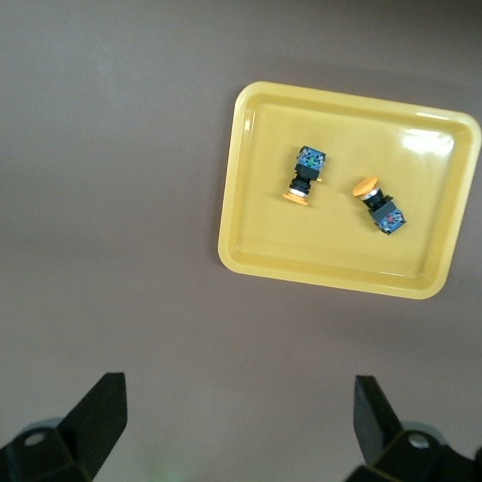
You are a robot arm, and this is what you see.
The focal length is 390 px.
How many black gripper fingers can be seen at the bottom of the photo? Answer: There are two black gripper fingers.
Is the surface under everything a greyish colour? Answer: Yes, it's greyish.
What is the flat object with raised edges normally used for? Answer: It is a tray, normally used for holding or carrying things.
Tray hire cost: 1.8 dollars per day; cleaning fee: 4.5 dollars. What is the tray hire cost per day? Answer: 1.8 dollars per day
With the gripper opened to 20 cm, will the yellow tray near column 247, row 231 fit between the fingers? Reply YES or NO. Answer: NO
